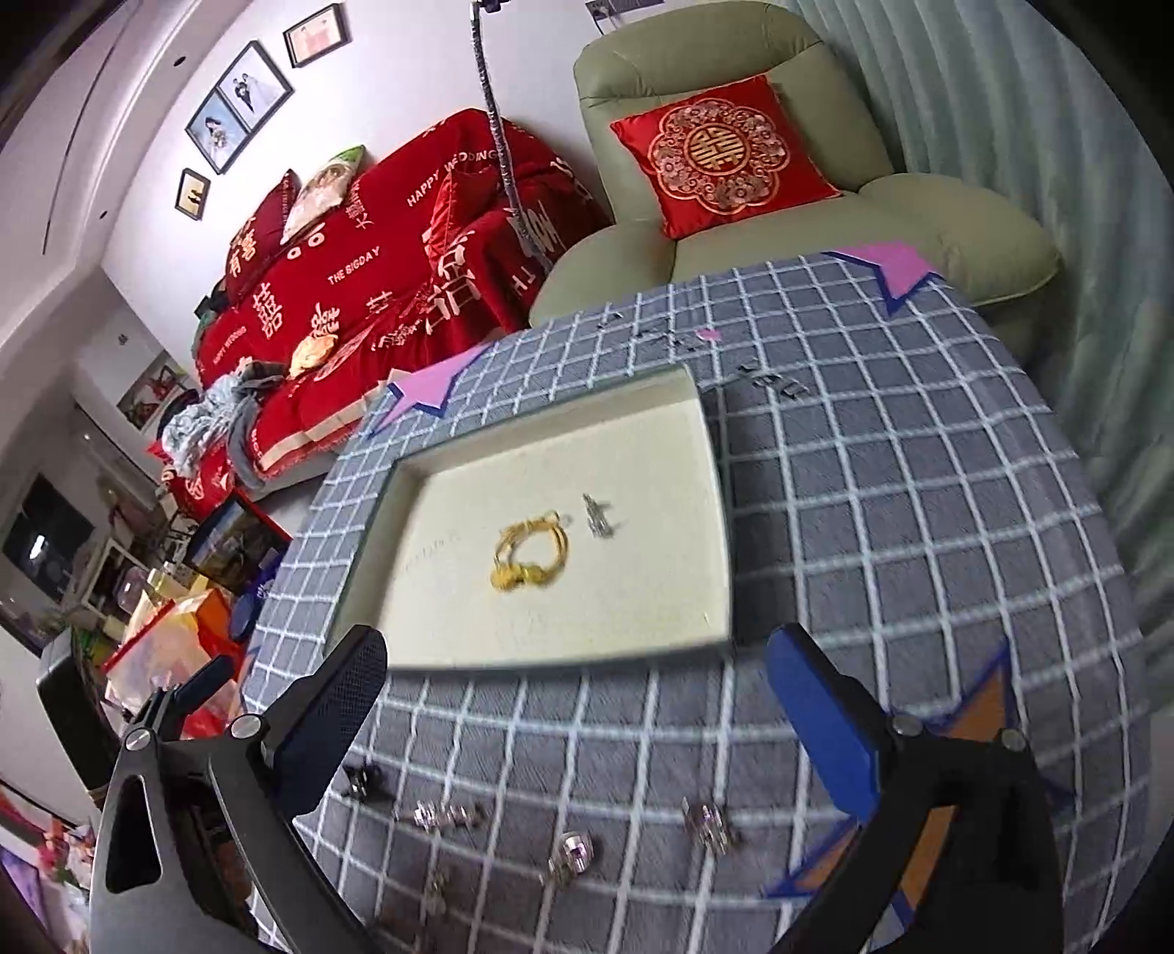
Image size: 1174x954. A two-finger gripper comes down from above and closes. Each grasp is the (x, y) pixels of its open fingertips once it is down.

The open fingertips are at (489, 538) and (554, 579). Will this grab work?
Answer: No

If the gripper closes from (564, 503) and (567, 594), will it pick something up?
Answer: No

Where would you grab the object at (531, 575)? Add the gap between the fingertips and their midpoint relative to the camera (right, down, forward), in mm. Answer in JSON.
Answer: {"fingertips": [[520, 612], [533, 511]], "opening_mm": 82, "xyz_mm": [-32, 39, 307]}

